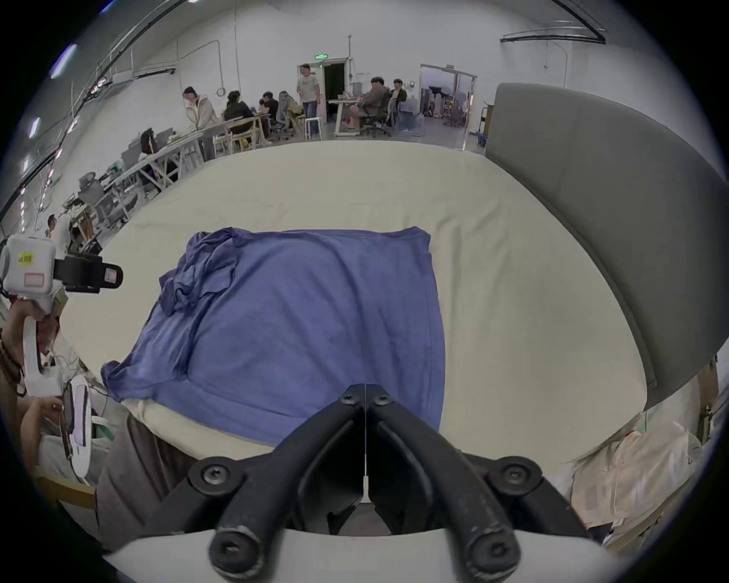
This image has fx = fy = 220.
The distance from the camera to the spot at pixel 330,399 is 220 mm.
Along the camera's viewing axis, the spot at pixel 541,239 is 445 mm out.
In this image, the depth of the spot at pixel 272,421 is roughly 197 mm.
The estimated depth of the spot at pixel 352,202 from the camera is 510 mm.
The vector from the spot at pixel 352,202 to the spot at pixel 517,387 has a length of 509 mm.
From the spot at pixel 272,421 to the spot at pixel 330,399 it is 72 mm.
Measured from the camera, the closer of the spot at pixel 517,387 and the spot at pixel 358,109 is the spot at pixel 517,387.
